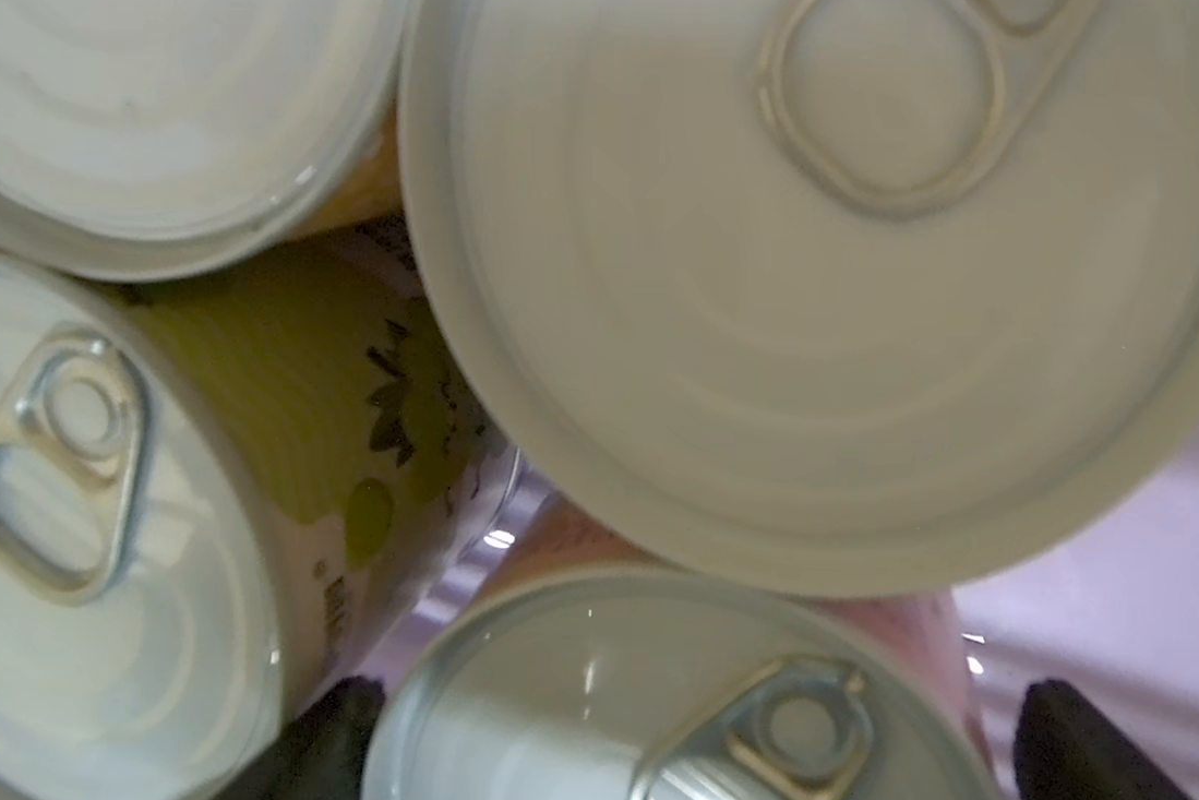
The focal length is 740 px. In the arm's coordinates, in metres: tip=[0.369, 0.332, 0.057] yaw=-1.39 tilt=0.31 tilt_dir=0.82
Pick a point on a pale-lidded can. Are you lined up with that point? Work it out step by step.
Pale-lidded can: at (670, 755)
Where the gripper would land: (689, 716)
Offset right in the image: about 0.001 m
Offset up in the image: about 0.006 m (measured parallel to the ground, though from here the point appears below the landing spot)
Image right, in the arm's axes = (cos(yaw), sin(yaw)) = (cos(-1.39), sin(-1.39)) = (0.180, -0.984)
Image up, in the arm's axes = (-sin(yaw), cos(yaw)) = (0.984, 0.180)
Move = offset right * image right + offset up * image up = 0.001 * (0.180, -0.984) + 0.006 * (0.984, 0.180) = (0.006, 0.000) m
Target = tip + move = (0.369, 0.332) + (0.006, 0.000) = (0.375, 0.332) m
Length of the move = sqrt(0.006^2 + 0.000^2) = 0.006 m
Lined up (within 0.02 m)? 0.006 < 0.02, so yes
